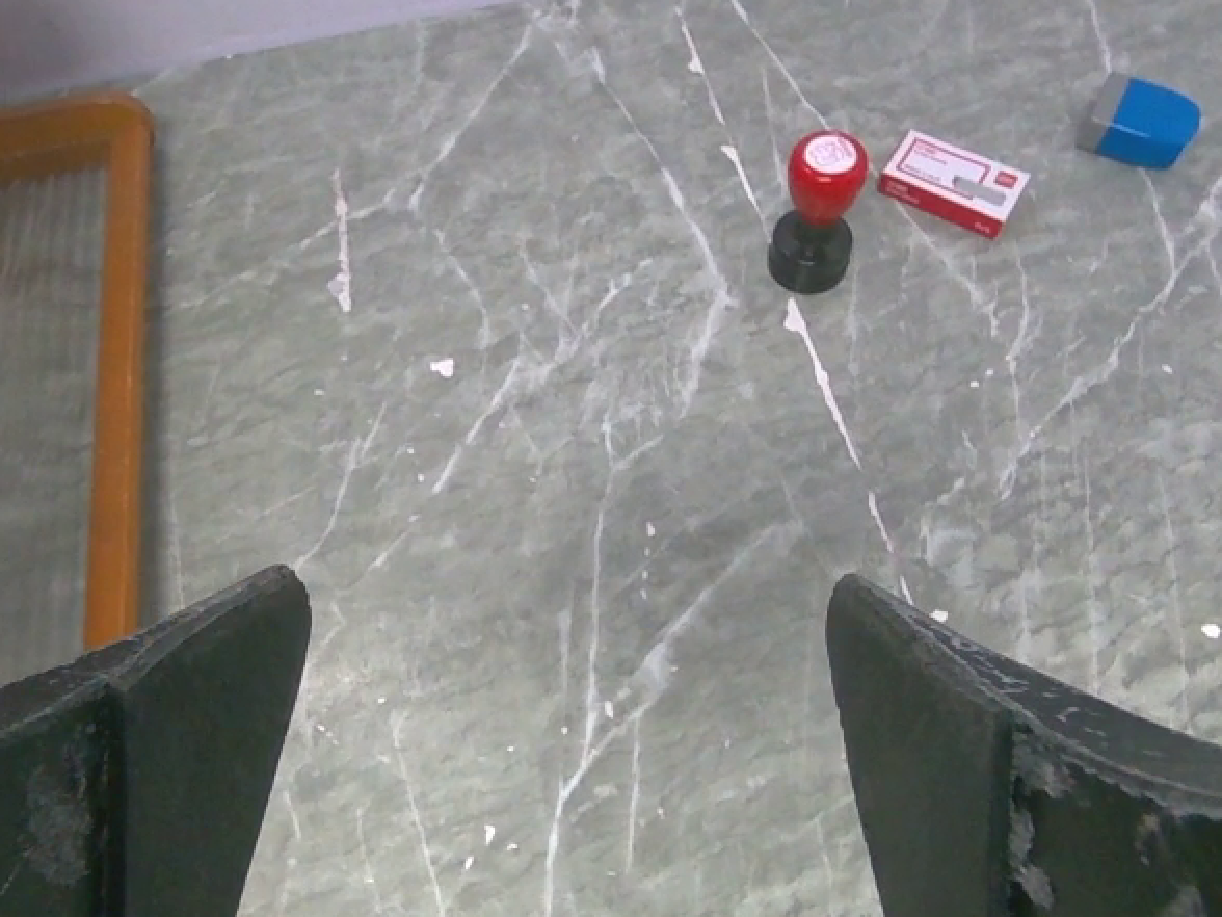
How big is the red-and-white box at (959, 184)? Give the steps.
Real size ≈ 6.7 cm
Endpoints: (892, 157), (1013, 207)
Size in the image = sqrt((1013 - 892)^2 + (207 - 157)^2) = 131 px
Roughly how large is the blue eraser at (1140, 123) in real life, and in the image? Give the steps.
Real size ≈ 5.1 cm
Endpoints: (1092, 107), (1188, 139)
Size in the image = sqrt((1188 - 1092)^2 + (139 - 107)^2) = 101 px
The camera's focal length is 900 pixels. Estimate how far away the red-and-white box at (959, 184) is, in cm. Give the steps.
Distance from the camera = focal length * real size / size in the image = 900 * 6.7 / 131 = 46.0 cm
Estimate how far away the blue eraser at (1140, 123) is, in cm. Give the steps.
Distance from the camera = focal length * real size / size in the image = 900 * 5.1 / 101 = 45.4 cm
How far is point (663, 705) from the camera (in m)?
0.37
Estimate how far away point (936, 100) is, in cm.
51.4
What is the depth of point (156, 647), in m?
0.10
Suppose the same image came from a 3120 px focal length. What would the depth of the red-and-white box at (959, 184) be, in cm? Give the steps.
Distance from the camera = focal length * real size / size in the image = 3120 * 6.7 / 131 = 159.6 cm
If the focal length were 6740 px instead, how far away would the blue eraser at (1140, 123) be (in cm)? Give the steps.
Distance from the camera = focal length * real size / size in the image = 6740 * 5.1 / 101 = 340.3 cm
